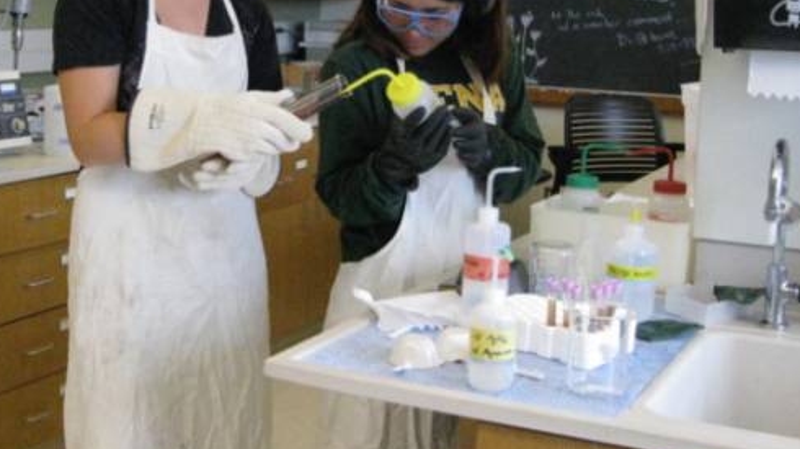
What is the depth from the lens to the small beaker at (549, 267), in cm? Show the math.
Opposite edges: (547, 240), (547, 294)
Physical size across the line of sight ~ 8.8 cm
Size in the image = 294 - 240 = 54 px
Focal length ~ 1220 px
Depth = focal length * physical size / size in the image = 1220 * 8.8 / 54 = 198.8 cm
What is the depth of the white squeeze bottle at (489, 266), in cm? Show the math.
Opposite edges: (481, 207), (470, 310)
Physical size across the line of sight ~ 15.2 cm
Size in the image = sqrt((481 - 470)**2 + (310 - 207)**2) = 104 px
Depth = focal length * physical size / size in the image = 1220 * 15.2 / 104 = 178.3 cm
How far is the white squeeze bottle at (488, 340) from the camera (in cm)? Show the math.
Opposite edges: (493, 286), (488, 392)
Physical size across the line of sight ~ 13.4 cm
Size in the image = sqrt((493 - 488)**2 + (392 - 286)**2) = 106 px
Depth = focal length * physical size / size in the image = 1220 * 13.4 / 106 = 154.2 cm
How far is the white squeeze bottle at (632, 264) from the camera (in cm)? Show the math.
Opposite edges: (641, 209), (636, 320)
Physical size across the line of sight ~ 17.2 cm
Size in the image = sqrt((641 - 636)**2 + (320 - 209)**2) = 111 px
Depth = focal length * physical size / size in the image = 1220 * 17.2 / 111 = 189.0 cm
